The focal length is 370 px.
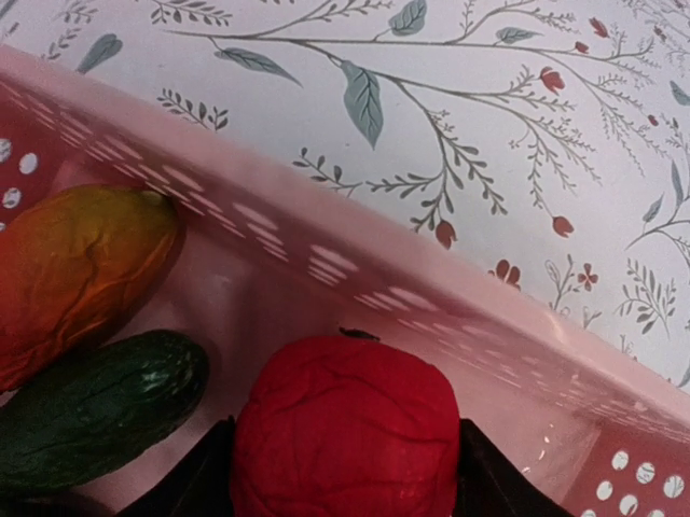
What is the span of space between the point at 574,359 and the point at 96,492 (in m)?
0.176

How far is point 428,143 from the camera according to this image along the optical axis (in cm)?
13.8

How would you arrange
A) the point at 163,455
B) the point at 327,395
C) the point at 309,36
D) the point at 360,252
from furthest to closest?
the point at 309,36 → the point at 163,455 → the point at 327,395 → the point at 360,252

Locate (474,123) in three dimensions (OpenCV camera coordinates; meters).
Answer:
(0.056, -0.054, 0.141)

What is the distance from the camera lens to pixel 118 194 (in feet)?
0.308

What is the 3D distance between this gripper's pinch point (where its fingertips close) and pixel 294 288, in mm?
53

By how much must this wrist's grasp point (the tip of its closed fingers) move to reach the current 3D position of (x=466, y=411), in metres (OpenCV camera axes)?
(0.047, 0.008, 0.032)

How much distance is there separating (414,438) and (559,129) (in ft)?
0.489

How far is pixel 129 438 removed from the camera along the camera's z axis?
0.086 m

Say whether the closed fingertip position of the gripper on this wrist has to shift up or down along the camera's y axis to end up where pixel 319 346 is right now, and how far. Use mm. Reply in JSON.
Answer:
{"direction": "up", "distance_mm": 31}

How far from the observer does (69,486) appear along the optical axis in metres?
0.086

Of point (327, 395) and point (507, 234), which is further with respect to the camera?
point (507, 234)

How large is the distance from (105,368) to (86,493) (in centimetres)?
8.8

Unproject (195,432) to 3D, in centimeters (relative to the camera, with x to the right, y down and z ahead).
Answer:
(-5.3, 6.5, 11.6)

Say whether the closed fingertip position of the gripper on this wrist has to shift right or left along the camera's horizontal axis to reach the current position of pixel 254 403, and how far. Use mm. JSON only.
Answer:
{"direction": "left", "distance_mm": 20}

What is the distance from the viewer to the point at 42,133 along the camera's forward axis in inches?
3.85

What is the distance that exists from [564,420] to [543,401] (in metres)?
0.017

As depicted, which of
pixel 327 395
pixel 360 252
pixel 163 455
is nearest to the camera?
pixel 360 252

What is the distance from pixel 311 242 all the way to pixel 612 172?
6.61 inches

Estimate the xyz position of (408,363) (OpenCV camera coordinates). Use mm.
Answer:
(15, 25, 79)

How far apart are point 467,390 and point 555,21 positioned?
0.196 metres

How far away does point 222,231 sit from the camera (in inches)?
4.70

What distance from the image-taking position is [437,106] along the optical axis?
14.0cm

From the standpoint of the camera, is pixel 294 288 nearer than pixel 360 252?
No

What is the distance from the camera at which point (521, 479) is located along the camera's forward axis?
61mm

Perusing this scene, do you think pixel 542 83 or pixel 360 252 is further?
pixel 542 83

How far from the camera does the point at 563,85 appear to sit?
0.147 m
